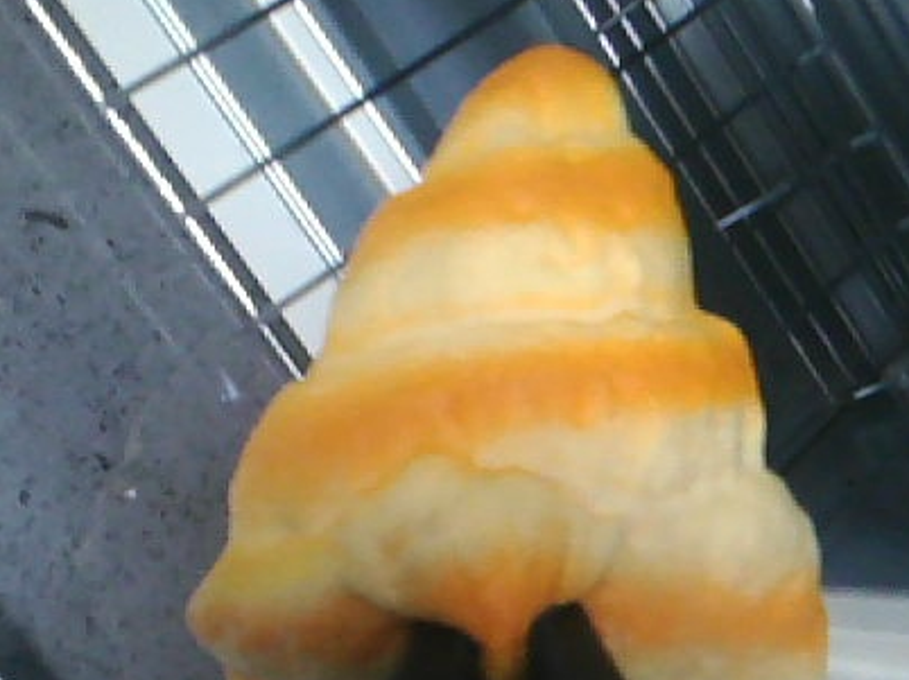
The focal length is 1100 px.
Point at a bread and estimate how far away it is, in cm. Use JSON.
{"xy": [527, 443], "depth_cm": 11.4}
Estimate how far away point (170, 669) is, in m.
0.260
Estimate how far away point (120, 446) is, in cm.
26.1
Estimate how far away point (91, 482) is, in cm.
25.7
